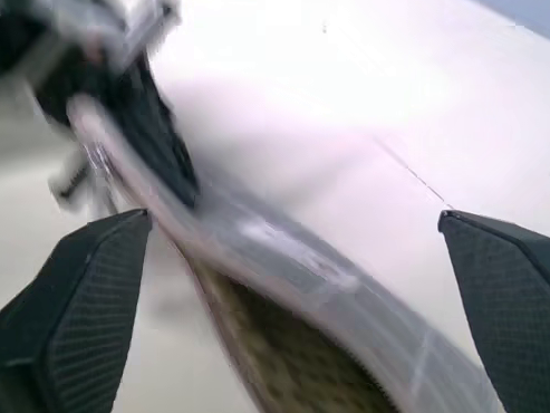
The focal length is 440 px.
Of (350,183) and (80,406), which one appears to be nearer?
(80,406)

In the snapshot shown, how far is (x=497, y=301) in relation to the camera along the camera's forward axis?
3.20 inches

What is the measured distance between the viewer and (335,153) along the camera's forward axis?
12.92 inches

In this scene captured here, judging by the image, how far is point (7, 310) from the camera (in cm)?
6.2

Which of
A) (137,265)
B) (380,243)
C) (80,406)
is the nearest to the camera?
(80,406)

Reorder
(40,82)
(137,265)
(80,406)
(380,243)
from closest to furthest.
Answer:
(80,406)
(137,265)
(40,82)
(380,243)

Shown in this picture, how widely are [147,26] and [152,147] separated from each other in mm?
55

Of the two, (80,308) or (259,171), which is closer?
(80,308)

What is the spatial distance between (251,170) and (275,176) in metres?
0.016

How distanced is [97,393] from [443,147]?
1.140 ft

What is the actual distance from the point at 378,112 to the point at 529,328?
327 mm

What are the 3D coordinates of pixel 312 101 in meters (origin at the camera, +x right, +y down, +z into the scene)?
(0.032, -0.089, 0.368)

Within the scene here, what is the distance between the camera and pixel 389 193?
0.313m

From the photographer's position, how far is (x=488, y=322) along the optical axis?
8.4cm

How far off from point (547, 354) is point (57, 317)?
0.072 metres

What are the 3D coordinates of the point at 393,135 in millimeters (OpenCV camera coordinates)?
(96, -58, 360)

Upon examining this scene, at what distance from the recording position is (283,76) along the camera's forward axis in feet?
1.258

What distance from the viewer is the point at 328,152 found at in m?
0.328

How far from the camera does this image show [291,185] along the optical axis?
294mm

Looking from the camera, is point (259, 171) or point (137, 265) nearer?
point (137, 265)

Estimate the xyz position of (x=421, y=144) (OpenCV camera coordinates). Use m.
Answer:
(0.119, -0.051, 0.361)

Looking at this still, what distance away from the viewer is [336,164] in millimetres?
321

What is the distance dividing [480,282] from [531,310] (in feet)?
0.052
